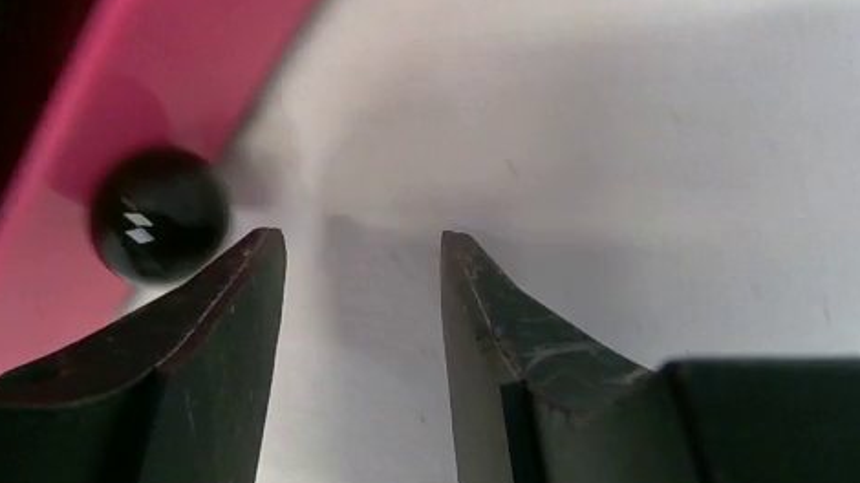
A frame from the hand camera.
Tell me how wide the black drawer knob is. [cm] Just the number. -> 2.7
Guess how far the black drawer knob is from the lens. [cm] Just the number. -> 14.0
